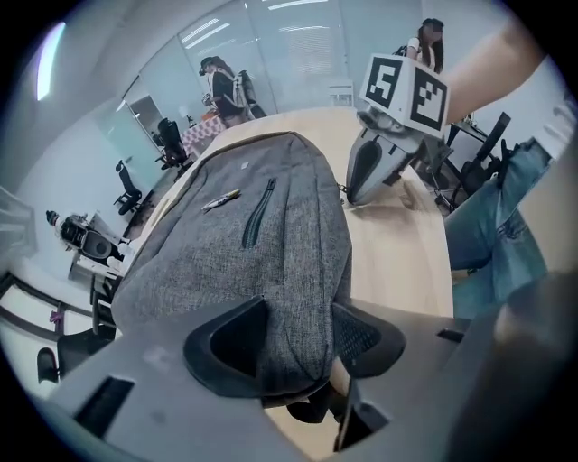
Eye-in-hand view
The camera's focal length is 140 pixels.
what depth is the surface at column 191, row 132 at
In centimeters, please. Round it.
145
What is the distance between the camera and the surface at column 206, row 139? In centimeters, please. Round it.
155
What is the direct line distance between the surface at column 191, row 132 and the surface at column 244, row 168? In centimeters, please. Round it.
221
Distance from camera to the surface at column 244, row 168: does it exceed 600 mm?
no
